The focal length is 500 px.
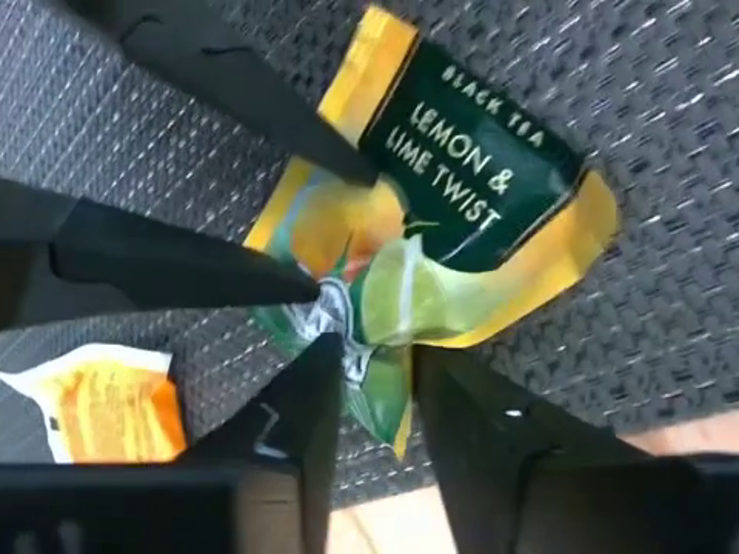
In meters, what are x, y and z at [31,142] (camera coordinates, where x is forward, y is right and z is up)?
(0.160, -0.113, 0.045)

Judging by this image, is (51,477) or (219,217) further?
(219,217)

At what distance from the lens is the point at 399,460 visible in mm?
120

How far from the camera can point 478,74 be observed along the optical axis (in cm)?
9.5

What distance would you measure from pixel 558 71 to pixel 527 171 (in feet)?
0.058

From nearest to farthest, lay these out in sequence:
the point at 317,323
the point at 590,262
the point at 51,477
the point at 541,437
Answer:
the point at 51,477, the point at 541,437, the point at 590,262, the point at 317,323

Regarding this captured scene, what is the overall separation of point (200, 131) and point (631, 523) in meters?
0.120

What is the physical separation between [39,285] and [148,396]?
0.270 feet

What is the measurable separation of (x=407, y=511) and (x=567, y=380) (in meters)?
0.052

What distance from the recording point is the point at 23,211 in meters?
0.084

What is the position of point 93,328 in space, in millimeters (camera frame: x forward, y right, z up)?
(167, -95, -18)

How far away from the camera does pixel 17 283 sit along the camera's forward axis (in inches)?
2.99

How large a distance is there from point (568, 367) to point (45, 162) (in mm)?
166

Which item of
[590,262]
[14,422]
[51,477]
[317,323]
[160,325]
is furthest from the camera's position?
[14,422]

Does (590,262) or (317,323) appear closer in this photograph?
(590,262)

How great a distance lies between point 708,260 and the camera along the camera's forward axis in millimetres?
83

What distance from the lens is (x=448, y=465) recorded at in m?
0.089

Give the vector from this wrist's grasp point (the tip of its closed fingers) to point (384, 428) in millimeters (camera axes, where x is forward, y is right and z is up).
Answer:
(-3, -2, -14)

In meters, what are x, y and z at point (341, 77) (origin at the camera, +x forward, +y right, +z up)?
(0.107, -0.006, 0.043)

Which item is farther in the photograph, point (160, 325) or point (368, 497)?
point (160, 325)

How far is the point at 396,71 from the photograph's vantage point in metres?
0.102

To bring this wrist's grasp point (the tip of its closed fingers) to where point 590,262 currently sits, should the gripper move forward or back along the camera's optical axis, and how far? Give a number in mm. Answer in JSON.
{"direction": "back", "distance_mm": 18}

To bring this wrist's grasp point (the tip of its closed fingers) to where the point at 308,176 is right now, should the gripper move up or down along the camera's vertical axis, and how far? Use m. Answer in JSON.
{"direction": "up", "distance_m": 0.041}

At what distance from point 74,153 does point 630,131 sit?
0.151m

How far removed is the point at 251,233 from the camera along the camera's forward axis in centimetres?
12.3

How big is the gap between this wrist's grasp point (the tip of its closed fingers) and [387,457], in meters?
0.028

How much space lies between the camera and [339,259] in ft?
0.369
